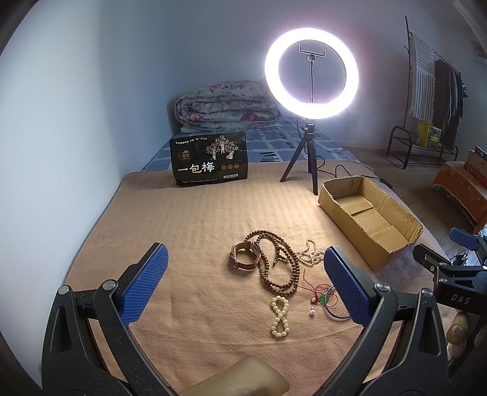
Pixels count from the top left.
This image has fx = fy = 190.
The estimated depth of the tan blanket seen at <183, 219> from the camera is 44.8 centimetres.
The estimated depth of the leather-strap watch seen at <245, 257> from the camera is 35.0 centimetres.
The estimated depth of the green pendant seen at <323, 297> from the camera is 26.3 centimetres.
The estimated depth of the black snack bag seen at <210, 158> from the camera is 56.2 centimetres.
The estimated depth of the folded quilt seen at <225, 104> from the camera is 112.5 centimetres.
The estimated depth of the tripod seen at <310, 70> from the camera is 38.7 centimetres.
